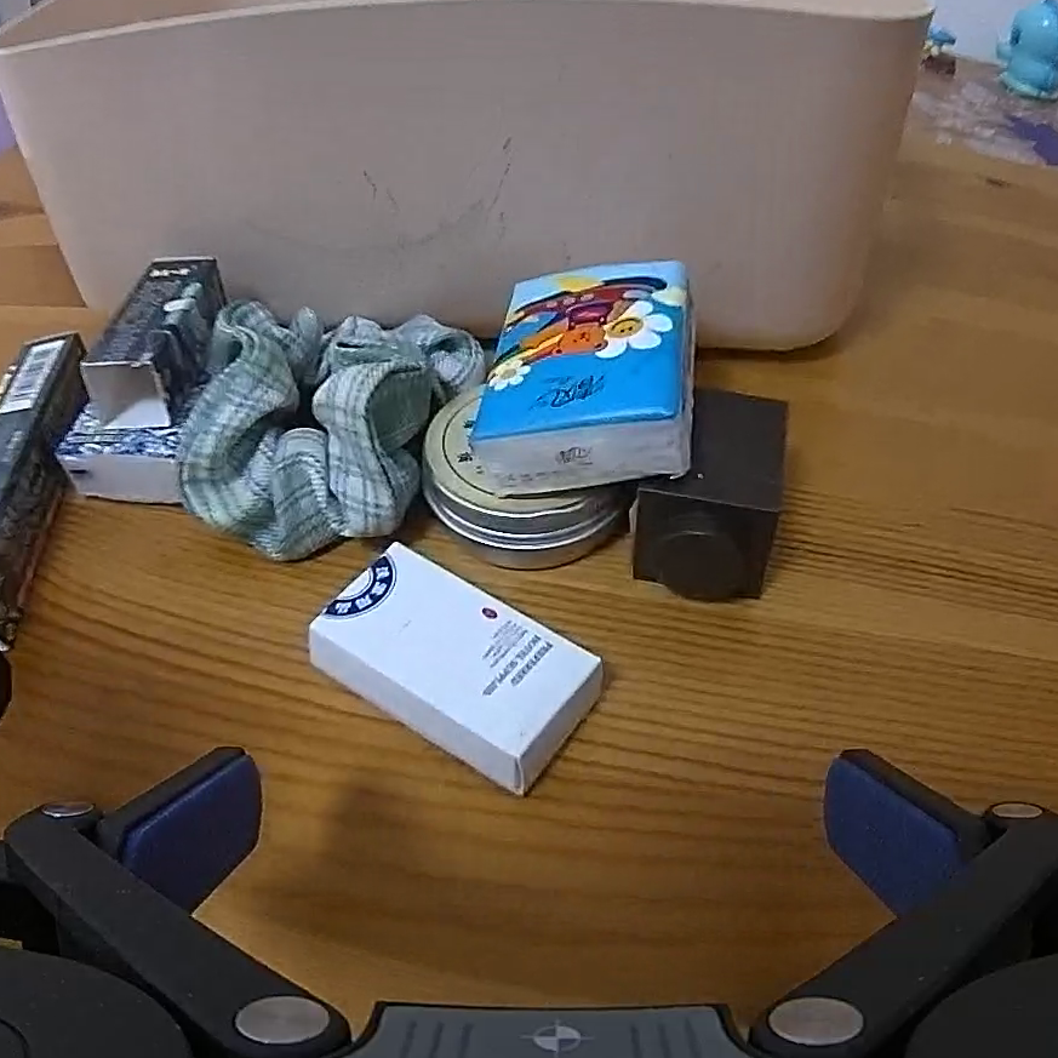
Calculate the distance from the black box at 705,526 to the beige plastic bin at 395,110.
approximately 134 mm
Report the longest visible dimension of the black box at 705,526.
approximately 53 mm
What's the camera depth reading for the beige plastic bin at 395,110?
approximately 214 mm
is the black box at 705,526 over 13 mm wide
yes
